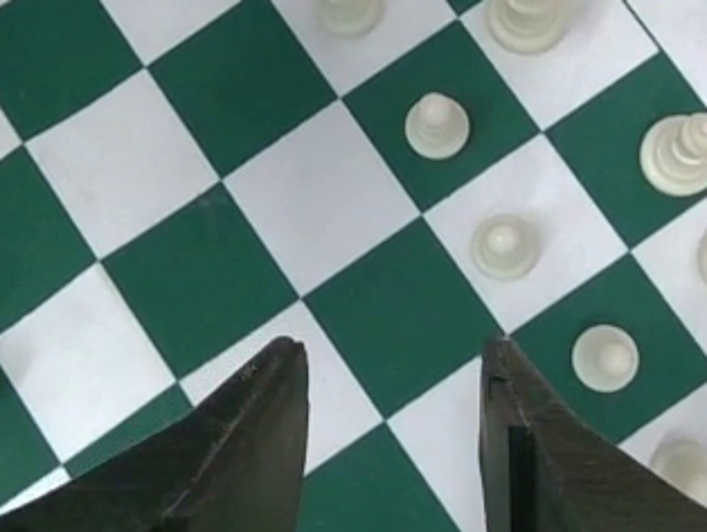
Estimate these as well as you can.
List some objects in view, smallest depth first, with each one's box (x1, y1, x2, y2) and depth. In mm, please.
white chess piece: [471, 214, 540, 282]; 223 mm
white chess piece: [405, 92, 471, 160]; 230 mm
white chess piece: [572, 325, 639, 392]; 233 mm

